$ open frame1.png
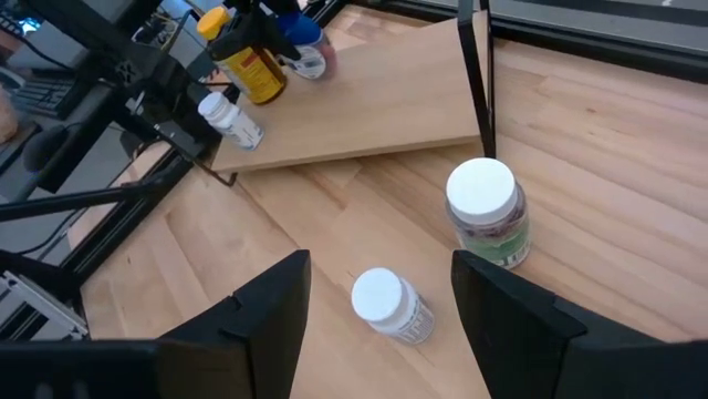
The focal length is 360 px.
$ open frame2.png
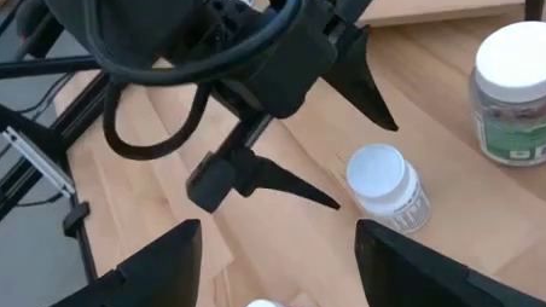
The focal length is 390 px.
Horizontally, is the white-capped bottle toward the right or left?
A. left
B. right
B.
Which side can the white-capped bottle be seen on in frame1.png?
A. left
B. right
A.
